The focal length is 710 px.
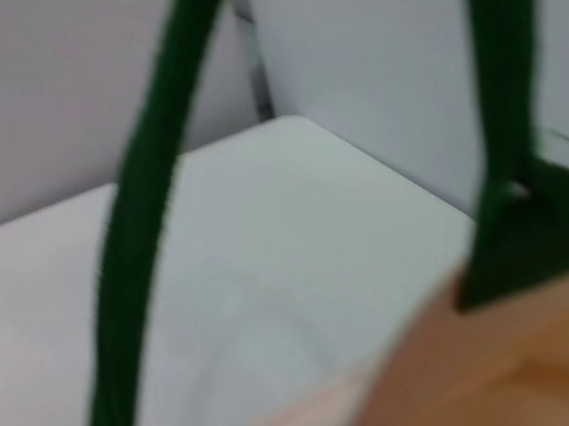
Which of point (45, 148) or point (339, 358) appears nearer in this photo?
point (339, 358)

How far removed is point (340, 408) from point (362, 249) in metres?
0.159

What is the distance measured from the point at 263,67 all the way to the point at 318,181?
214 mm

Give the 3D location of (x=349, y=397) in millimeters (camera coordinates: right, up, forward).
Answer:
(38, -109, 417)

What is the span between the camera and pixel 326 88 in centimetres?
69.8

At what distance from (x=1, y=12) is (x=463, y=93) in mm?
397

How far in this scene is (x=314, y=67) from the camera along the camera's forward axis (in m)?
0.703

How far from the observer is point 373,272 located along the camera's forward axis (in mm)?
516

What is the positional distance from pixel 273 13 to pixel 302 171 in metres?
0.181

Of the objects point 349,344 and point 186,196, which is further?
point 186,196

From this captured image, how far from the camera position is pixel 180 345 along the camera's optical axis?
489 mm

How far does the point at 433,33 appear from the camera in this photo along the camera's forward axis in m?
0.524

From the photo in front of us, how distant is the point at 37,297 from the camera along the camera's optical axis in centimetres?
57.6

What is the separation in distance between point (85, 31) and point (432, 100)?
33.0 centimetres

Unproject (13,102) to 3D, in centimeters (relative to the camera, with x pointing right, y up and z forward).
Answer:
(-24.8, 10.1, 66.3)

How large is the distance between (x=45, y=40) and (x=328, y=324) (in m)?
0.381

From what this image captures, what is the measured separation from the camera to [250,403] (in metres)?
0.430

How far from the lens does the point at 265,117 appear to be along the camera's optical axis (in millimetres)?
826

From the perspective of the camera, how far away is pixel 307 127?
2.452ft

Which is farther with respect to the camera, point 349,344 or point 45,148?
point 45,148

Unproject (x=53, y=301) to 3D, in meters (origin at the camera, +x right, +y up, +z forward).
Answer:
(-0.183, -0.070, 0.566)
